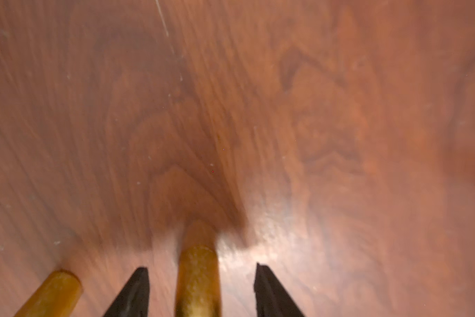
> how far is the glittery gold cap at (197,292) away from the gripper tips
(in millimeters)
8
